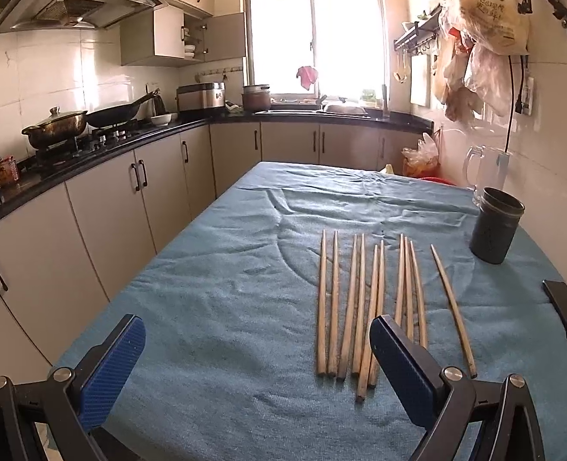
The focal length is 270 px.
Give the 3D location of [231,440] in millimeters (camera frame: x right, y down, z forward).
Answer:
(-32, 143, 136)

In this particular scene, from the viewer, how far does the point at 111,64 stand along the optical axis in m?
1.20

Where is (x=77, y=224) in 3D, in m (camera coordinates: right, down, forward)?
(-0.714, -0.028, 0.725)

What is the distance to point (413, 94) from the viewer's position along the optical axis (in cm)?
155.4

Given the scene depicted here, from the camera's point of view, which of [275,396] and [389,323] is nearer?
[389,323]

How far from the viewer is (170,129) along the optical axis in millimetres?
1213

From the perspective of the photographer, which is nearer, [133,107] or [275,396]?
[275,396]

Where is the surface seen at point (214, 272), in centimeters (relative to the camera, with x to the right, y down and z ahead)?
(-8.1, 4.9, 30.3)

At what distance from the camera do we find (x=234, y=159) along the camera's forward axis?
1710 mm

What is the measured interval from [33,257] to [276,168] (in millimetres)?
797

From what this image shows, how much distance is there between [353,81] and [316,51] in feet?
1.24

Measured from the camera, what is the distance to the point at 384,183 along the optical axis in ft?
2.02

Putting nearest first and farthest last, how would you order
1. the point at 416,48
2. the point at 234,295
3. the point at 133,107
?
1. the point at 234,295
2. the point at 133,107
3. the point at 416,48

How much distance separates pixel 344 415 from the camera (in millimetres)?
156

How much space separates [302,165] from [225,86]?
1708 mm

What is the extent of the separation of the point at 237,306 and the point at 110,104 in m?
1.74

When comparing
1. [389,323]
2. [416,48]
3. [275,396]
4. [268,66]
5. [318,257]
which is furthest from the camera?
[268,66]

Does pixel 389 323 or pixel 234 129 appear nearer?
pixel 389 323

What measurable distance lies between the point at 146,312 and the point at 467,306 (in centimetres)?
36.4

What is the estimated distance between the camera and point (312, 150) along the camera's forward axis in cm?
158.6

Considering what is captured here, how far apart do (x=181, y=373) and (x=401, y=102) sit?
2.14 meters

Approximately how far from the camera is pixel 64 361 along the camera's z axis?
0.17 meters

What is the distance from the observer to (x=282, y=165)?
0.71 m
